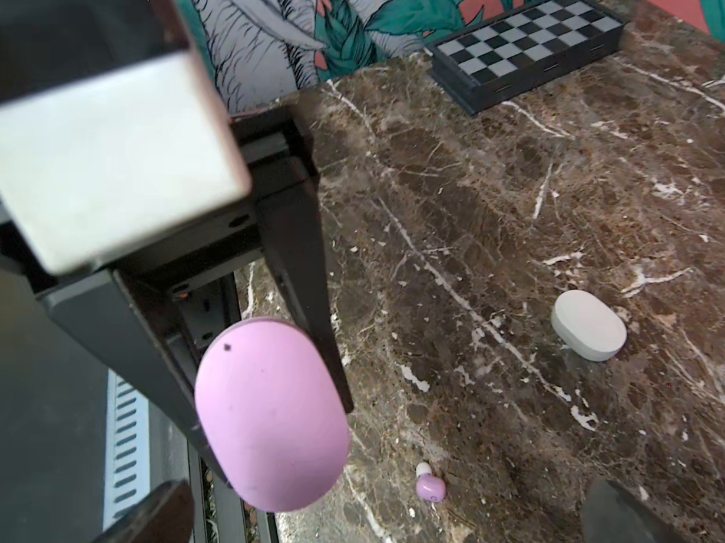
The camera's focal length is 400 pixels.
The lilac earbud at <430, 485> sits 287 millimetres from the camera.
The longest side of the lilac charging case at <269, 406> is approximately 59 millimetres.
